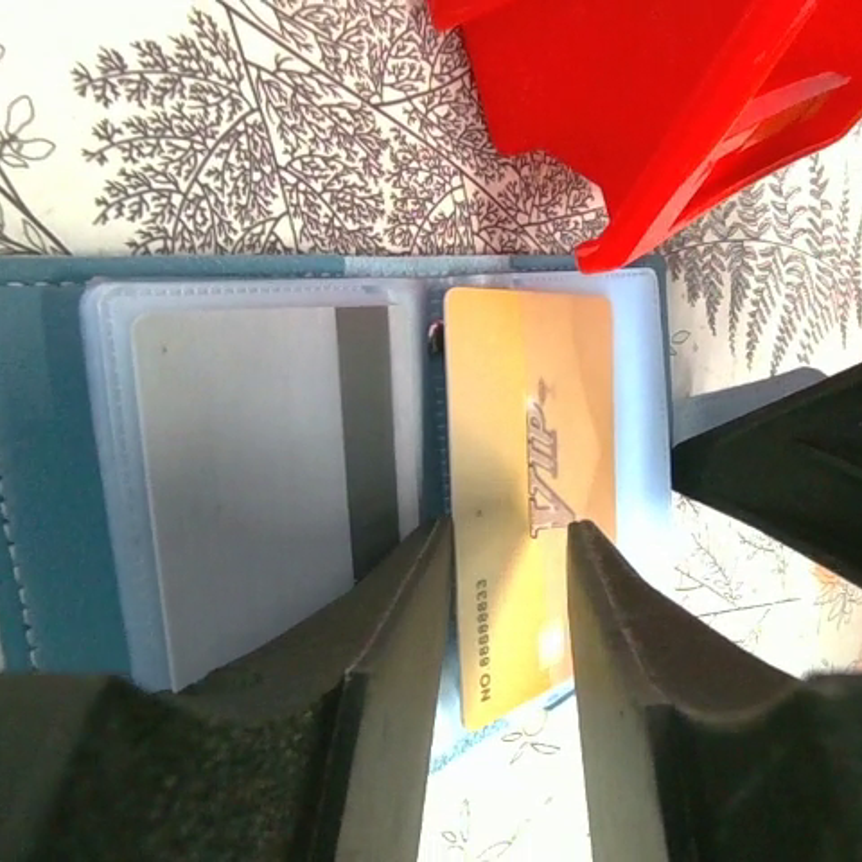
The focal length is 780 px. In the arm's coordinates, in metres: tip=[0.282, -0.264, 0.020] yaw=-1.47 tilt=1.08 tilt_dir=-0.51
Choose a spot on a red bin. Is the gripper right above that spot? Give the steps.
Red bin: pixel (677, 94)
Spot straight below the gripper: (489, 532)
Gap right in the image ~ 0.004 m
Gap up in the image ~ 0.076 m
Image right, in the arm's axes = (cos(yaw), sin(yaw)) = (cos(-1.47), sin(-1.47)) = (0.101, -0.995)
Image up, in the arm's axes = (-sin(yaw), cos(yaw)) = (0.995, 0.101)
Move = gap right * image right + gap up * image up = 0.004 * (0.101, -0.995) + 0.076 * (0.995, 0.101) = (0.076, 0.004) m
Target = tip + move = (0.282, -0.264) + (0.076, 0.004) = (0.358, -0.260) m
Length of the move = sqrt(0.076**2 + 0.004**2) = 0.076 m
Lined up (within 0.02 m)? 0.076 >= 0.02, so no
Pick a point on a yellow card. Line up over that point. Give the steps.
Yellow card: pixel (525, 340)
Spot straight below the gripper: (489, 532)
Gap right in the image ~ 0.010 m
Gap up in the image ~ 0.038 m
Image right, in the arm's axes = (cos(yaw), sin(yaw)) = (cos(-1.47), sin(-1.47)) = (0.101, -0.995)
Image up, in the arm's axes = (-sin(yaw), cos(yaw)) = (0.995, 0.101)
Move = gap right * image right + gap up * image up = 0.010 * (0.101, -0.995) + 0.038 * (0.995, 0.101) = (0.039, -0.006) m
Target = tip + move = (0.282, -0.264) + (0.039, -0.006) = (0.321, -0.270) m
Length of the move = sqrt(0.039**2 + (-0.006)**2) = 0.039 m
Already lined up (within 0.02 m)? 0.039 >= 0.02, so no
